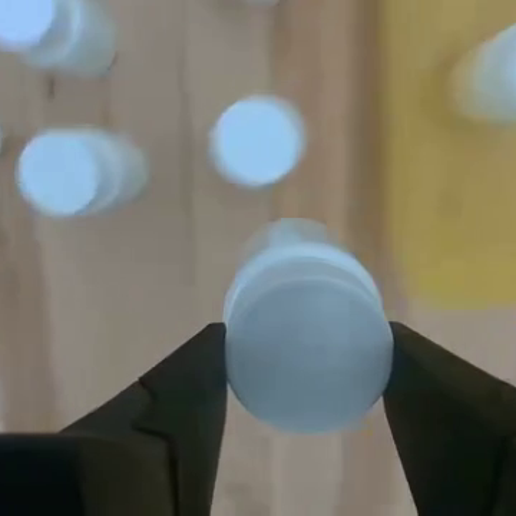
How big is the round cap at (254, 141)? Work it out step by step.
Actual size ≈ 3.9 cm
Endpoints: (211, 141), (304, 141)
Apparent size = 304 - 211 = 93 px
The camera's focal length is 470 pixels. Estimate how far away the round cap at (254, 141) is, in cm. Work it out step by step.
Depth = focal length * actual size / apparent size = 470 * 3.9 / 93 = 19.7 cm
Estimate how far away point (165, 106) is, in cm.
25.8
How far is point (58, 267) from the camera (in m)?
0.28
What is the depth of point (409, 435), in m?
0.09
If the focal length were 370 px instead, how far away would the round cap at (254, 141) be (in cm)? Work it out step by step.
Depth = focal length * actual size / apparent size = 370 * 3.9 / 93 = 15.5 cm
